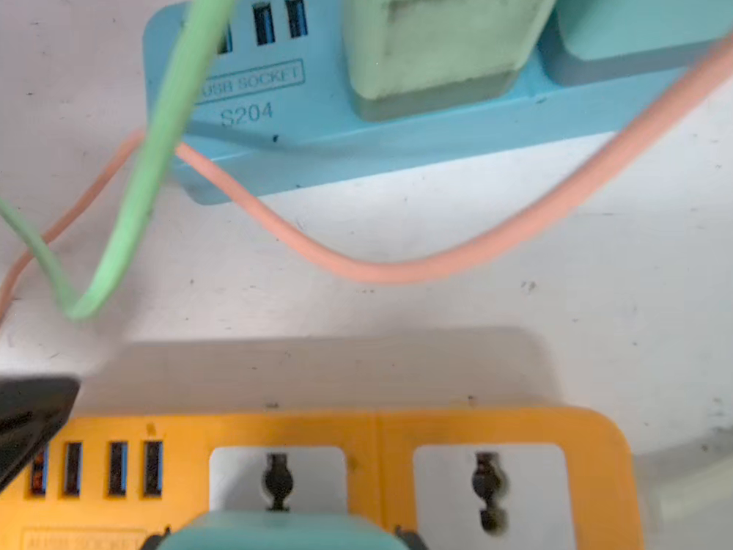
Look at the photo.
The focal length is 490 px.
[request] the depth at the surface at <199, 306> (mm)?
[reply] Somewhere near 154 mm.
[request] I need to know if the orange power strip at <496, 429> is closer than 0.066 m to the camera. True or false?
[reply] False.
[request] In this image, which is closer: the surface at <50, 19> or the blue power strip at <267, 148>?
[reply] The blue power strip at <267, 148>.
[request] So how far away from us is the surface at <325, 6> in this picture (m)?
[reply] Maybe 0.139 m.
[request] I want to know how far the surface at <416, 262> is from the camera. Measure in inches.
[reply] Estimated at 6.2 in.
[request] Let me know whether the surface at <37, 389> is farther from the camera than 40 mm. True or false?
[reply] True.
